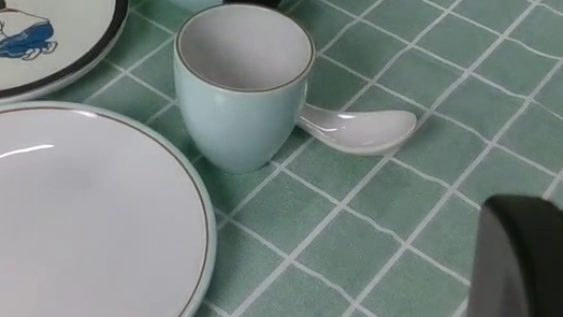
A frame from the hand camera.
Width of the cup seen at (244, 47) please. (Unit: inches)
2.6 in

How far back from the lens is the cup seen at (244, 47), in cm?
53.5 cm

